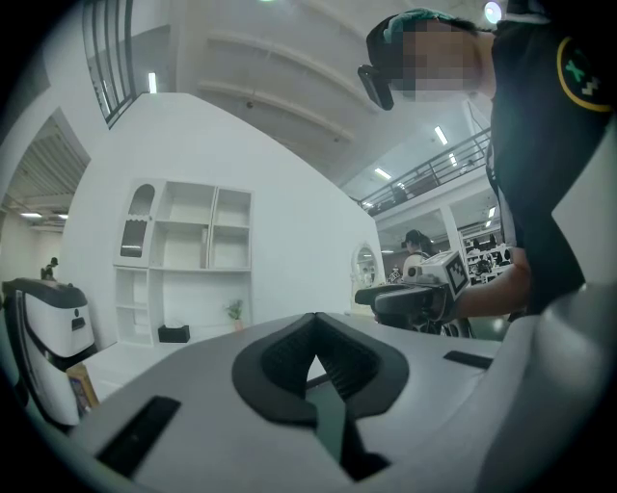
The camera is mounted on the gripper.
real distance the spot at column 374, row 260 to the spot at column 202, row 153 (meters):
2.71
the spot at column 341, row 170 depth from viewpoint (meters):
4.17
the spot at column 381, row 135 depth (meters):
3.23
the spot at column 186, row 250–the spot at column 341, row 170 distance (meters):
4.43
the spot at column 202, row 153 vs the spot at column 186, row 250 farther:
spot at column 202, row 153
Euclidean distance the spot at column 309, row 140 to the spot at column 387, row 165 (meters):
2.42
